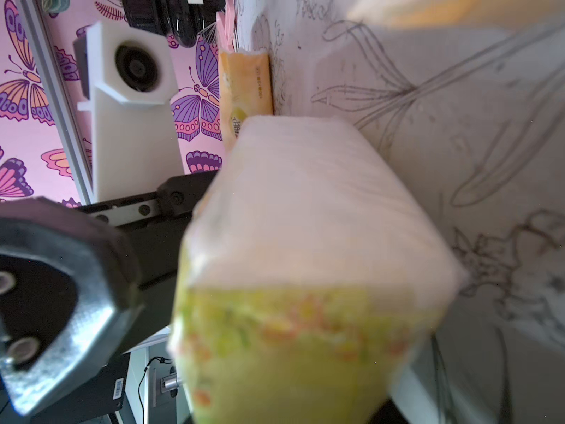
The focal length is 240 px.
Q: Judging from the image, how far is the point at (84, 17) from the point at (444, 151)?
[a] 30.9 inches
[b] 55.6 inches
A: a
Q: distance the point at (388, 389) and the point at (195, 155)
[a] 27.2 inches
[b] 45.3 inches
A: a
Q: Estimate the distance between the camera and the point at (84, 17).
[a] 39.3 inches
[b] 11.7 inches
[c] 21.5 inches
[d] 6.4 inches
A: c
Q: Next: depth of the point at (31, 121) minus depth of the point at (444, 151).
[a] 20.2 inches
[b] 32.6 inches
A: a
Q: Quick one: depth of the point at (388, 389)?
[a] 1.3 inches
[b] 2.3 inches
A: b
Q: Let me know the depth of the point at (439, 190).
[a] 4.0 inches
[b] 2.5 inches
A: b
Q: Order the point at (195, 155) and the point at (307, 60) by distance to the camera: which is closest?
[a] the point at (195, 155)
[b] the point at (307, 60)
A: b
